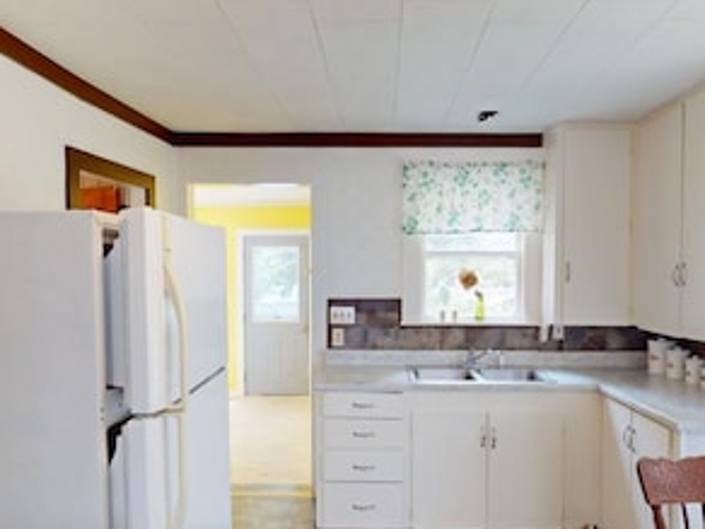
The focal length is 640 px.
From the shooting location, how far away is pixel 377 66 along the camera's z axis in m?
2.67

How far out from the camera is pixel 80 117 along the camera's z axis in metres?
2.90

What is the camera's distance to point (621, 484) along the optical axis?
3.03m

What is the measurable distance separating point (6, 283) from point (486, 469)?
2.66 m

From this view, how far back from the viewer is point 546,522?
3354mm

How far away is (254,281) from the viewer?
24.5 feet

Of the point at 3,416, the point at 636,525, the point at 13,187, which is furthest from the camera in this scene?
the point at 636,525

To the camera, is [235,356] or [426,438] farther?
[235,356]

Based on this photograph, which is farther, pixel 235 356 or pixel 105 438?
pixel 235 356

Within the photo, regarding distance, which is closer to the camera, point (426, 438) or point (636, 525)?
point (636, 525)

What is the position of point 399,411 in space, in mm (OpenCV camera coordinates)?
(267, 810, 3439)

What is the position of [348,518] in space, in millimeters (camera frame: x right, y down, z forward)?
(-10, 1398, 3448)

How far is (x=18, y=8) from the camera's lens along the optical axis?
214 centimetres

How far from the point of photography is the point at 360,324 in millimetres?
4042

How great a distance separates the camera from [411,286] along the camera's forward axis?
13.1 feet

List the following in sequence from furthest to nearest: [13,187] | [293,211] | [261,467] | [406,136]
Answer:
[293,211] > [261,467] > [406,136] > [13,187]

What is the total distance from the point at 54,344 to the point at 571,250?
2950mm

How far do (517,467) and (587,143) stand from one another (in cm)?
187

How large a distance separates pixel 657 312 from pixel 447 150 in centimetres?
156

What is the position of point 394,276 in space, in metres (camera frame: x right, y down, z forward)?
(0.28, 0.08, 4.00)

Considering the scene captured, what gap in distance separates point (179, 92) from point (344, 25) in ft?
3.75

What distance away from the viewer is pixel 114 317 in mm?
1527

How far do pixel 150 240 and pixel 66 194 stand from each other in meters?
1.46
